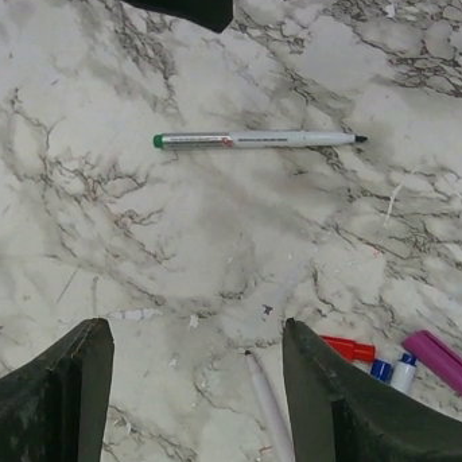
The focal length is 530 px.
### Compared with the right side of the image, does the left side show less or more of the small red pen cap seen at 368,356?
less

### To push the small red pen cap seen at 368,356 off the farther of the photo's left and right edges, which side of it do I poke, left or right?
right

